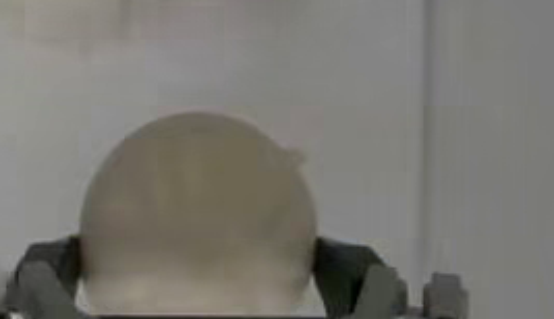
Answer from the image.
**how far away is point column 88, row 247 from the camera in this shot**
8.9 in

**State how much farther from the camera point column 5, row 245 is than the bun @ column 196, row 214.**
9.0 in

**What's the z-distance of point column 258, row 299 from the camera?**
9.0 in

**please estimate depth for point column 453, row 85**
22.2 in

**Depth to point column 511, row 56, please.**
21.5 in

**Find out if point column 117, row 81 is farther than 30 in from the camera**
no

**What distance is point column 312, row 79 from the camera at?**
21.3 in

